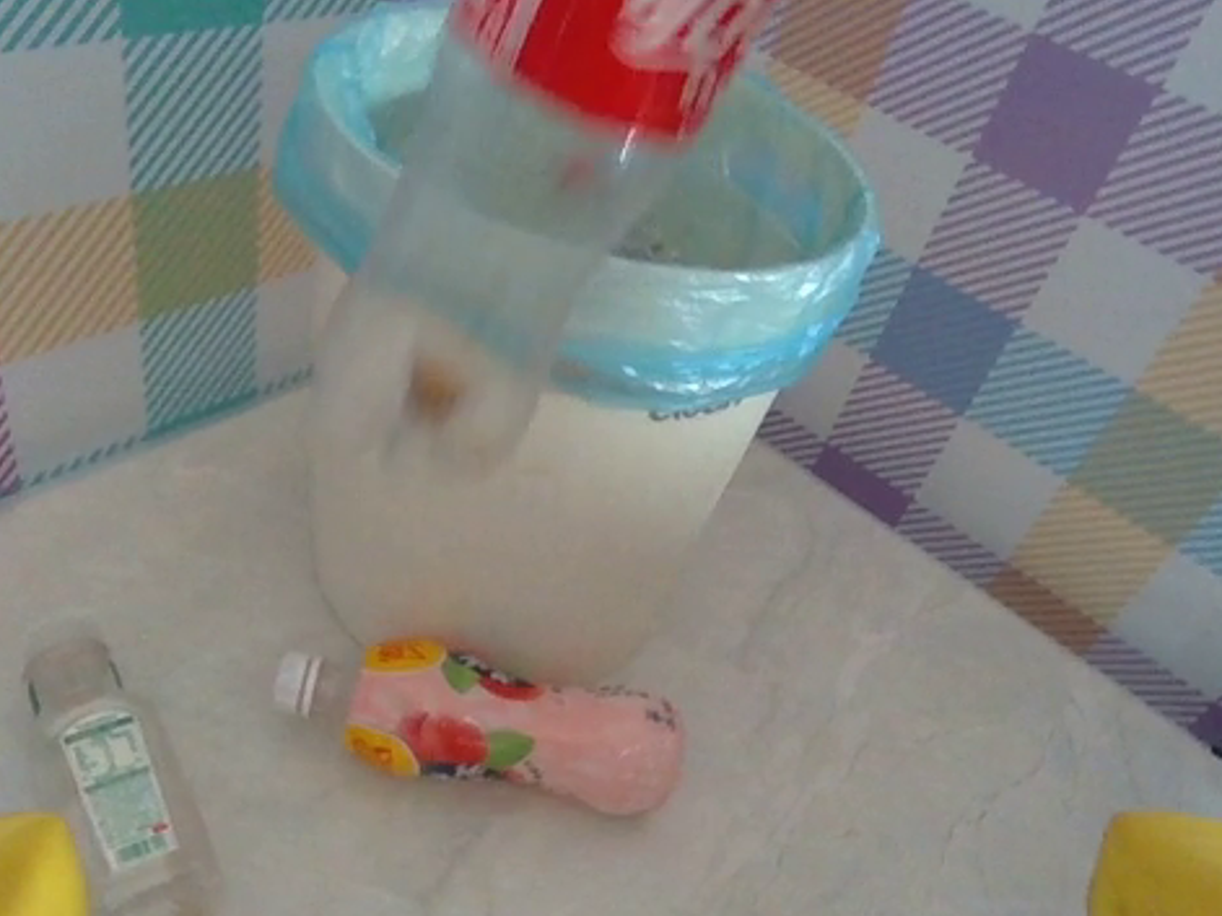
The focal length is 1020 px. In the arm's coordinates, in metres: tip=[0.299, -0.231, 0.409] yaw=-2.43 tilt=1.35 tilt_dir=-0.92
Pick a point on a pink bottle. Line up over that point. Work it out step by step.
Pink bottle: at (442, 714)
Going straight down, the gripper lands: below the picture
Offset right in the picture: about 0.007 m
Offset up in the picture: about 0.266 m
Picture right, in the arm's axes = (cos(yaw), sin(yaw)) = (cos(-2.43), sin(-2.43)) = (-0.757, -0.653)
Picture up, in the arm's axes = (-sin(yaw), cos(yaw)) = (0.653, -0.757)
Move = offset right * picture right + offset up * picture up = 0.007 * (-0.757, -0.653) + 0.266 * (0.653, -0.757) = (0.168, -0.206) m
Goal = tip + move = (0.299, -0.231) + (0.168, -0.206) = (0.467, -0.437) m
Distance to move = sqrt(0.168^2 + (-0.206)^2) = 0.266 m
Lined up already (within 0.02 m)? 0.266 >= 0.02, so no
